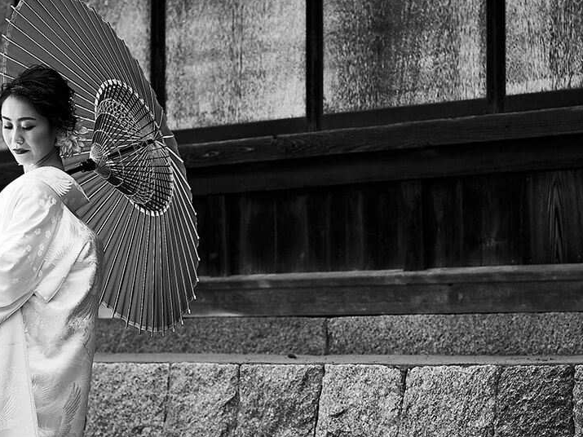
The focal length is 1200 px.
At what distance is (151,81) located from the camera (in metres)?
7.38

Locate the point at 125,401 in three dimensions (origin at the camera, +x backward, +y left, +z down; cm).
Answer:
(-677, 94, 103)

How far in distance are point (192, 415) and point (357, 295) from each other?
112 cm

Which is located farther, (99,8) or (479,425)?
(99,8)

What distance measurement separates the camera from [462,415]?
5676 millimetres

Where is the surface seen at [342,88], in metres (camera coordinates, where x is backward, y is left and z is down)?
(-6.72, -0.29, -0.72)

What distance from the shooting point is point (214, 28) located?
7185mm

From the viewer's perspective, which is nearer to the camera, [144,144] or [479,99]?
[144,144]

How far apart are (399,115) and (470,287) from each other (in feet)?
3.33

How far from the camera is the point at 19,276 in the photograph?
4236mm

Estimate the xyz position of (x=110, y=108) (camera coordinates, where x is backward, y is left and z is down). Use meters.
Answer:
(-4.55, 0.68, -0.41)

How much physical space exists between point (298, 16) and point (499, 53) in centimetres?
125

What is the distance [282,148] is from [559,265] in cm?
170

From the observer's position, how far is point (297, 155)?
675 cm

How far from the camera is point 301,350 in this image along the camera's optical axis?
6756 millimetres

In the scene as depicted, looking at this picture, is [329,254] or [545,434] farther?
[329,254]

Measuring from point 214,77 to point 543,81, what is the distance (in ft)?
6.69

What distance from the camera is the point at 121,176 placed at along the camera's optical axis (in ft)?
15.0

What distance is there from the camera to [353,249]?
22.1ft

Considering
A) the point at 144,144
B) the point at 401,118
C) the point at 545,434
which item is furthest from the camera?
the point at 401,118

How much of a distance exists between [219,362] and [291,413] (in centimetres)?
53

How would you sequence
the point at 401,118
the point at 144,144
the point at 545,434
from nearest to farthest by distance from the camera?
the point at 144,144
the point at 545,434
the point at 401,118

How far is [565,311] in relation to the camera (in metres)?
5.99
